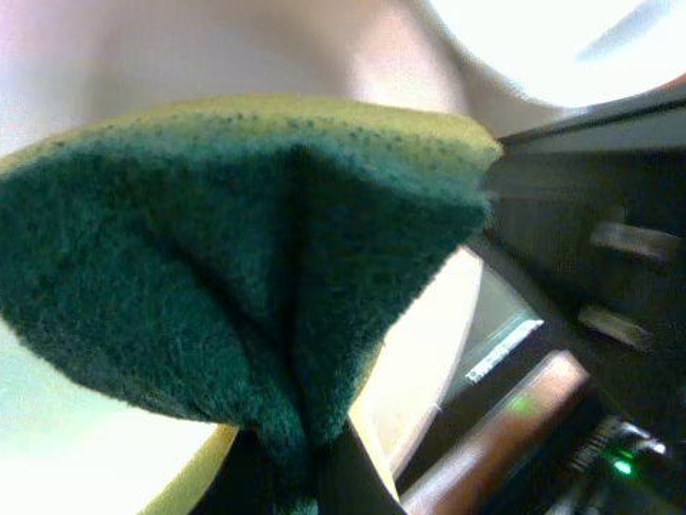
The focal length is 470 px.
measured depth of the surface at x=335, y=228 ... 2.6 in
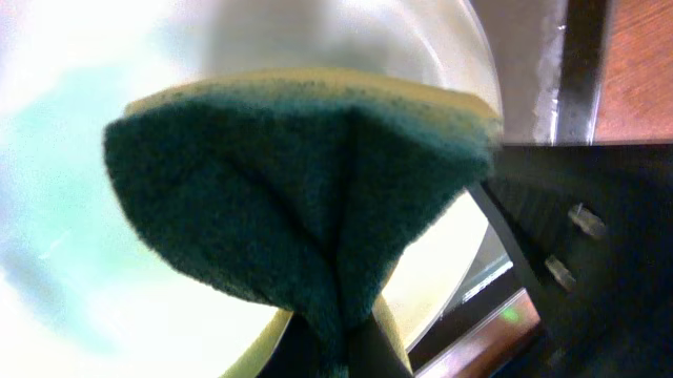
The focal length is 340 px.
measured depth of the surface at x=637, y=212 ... 3.3 in
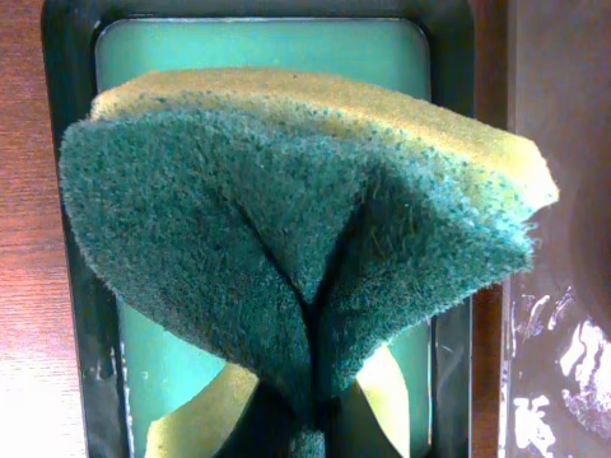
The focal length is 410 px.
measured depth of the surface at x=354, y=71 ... 8.7 in
